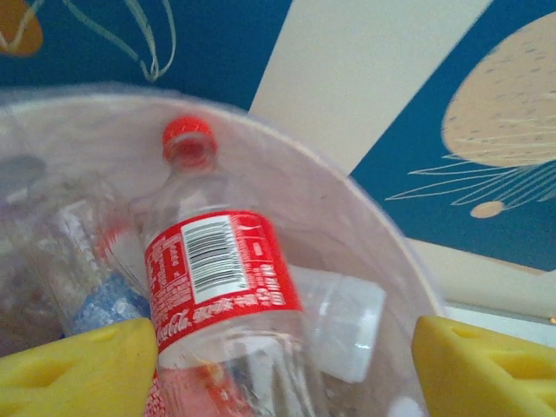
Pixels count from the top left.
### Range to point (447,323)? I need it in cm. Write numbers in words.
eight centimetres

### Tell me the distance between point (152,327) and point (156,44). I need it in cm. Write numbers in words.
twenty-three centimetres

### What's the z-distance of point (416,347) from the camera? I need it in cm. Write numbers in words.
nine centimetres

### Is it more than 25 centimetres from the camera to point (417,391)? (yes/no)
no

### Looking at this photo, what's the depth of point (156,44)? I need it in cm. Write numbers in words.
twenty-five centimetres

